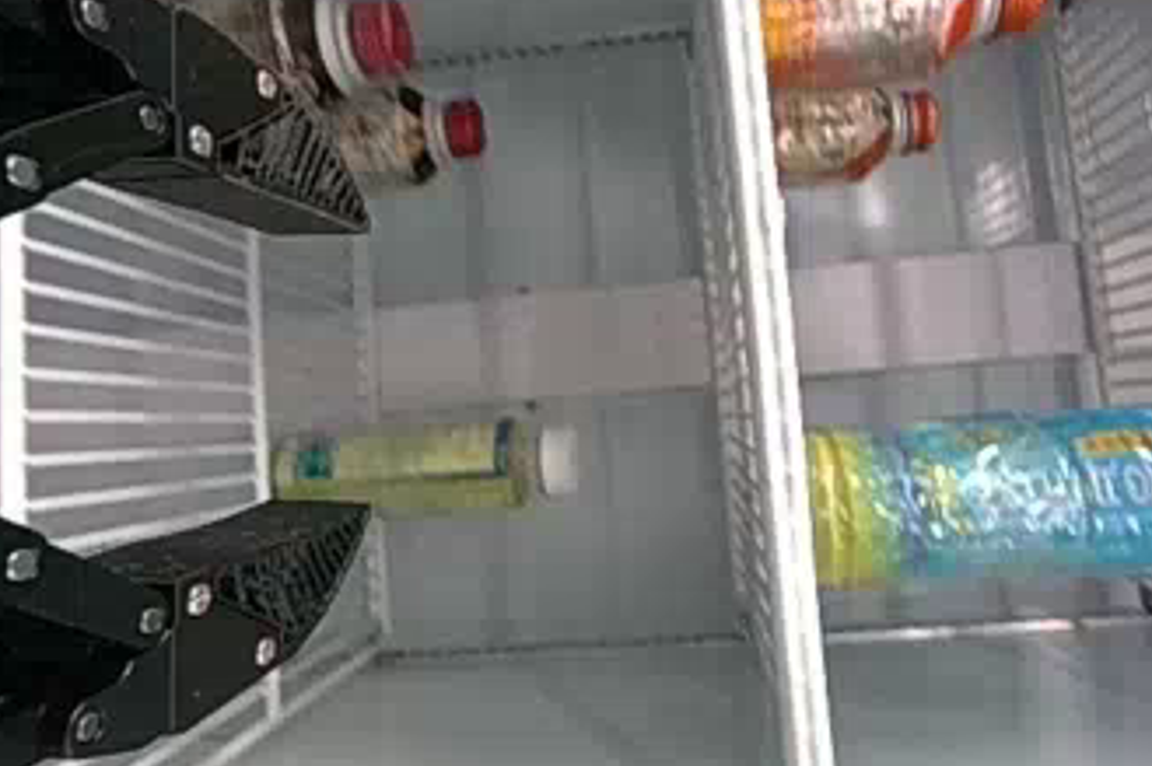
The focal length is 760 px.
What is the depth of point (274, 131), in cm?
15.2
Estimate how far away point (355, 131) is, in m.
0.460
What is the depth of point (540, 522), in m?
0.609
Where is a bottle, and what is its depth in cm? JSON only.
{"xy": [1094, 494], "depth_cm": 28.4}
